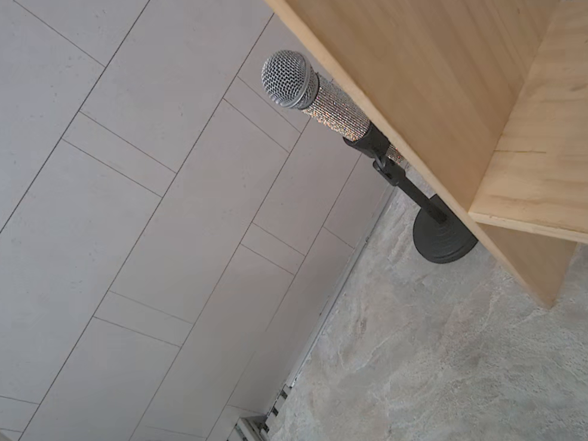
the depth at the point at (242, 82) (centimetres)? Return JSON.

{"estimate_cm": 62}

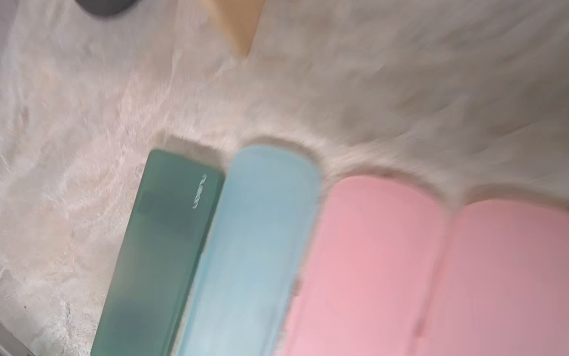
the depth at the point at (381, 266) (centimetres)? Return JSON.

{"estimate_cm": 27}

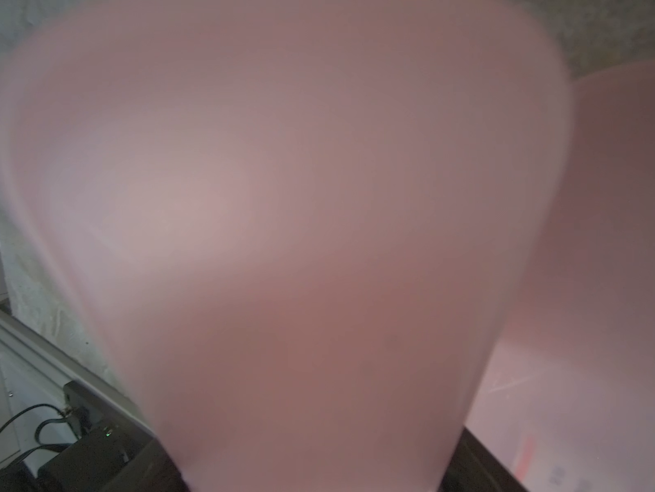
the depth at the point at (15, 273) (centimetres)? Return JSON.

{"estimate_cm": 34}

